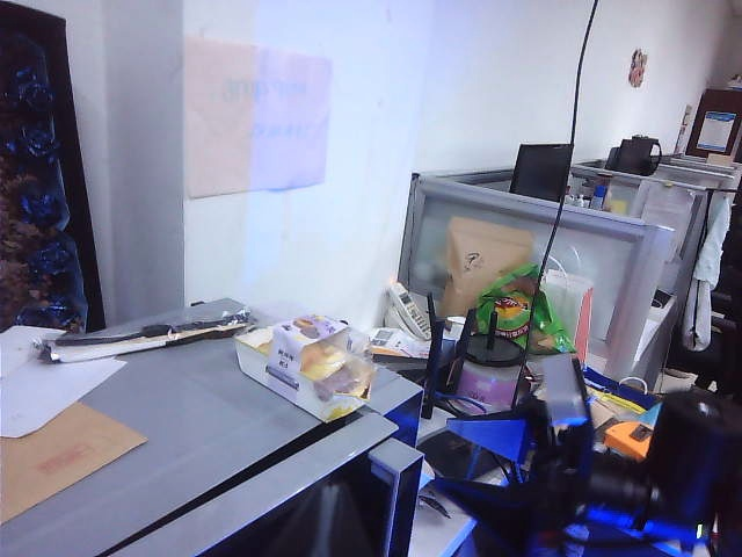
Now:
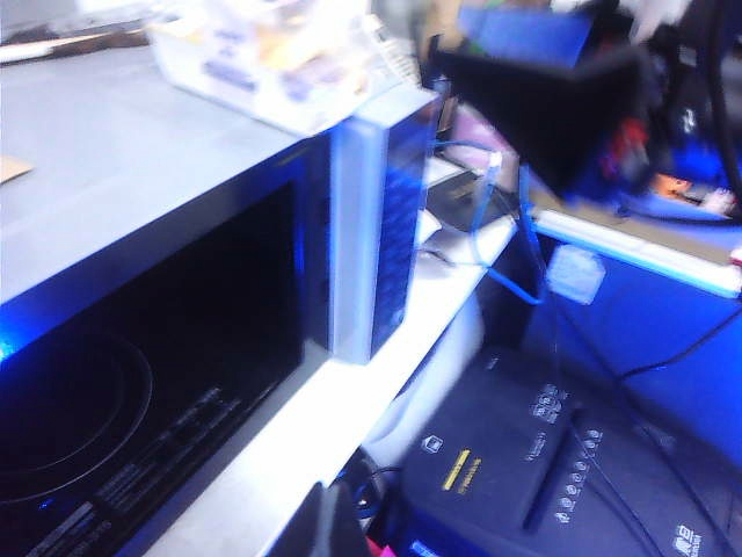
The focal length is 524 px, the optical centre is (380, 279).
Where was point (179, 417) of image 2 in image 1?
out of view
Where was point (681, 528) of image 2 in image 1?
out of view
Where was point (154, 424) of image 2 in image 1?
out of view
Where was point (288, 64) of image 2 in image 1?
[320, 377]
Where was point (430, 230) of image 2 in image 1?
[426, 480]
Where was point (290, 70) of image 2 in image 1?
[321, 381]
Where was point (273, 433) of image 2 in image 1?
out of view
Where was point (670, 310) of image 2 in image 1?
out of view
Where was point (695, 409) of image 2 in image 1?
out of view
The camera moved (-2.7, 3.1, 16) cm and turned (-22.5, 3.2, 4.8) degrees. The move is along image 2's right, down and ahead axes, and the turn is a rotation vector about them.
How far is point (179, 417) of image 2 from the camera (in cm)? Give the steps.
Same point in image 1: out of view, so can't triangulate
Depth by eye ~ 41.6 cm
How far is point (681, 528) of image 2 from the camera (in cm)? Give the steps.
Same point in image 1: out of view, so can't triangulate
Depth by eye ~ 68.4 cm
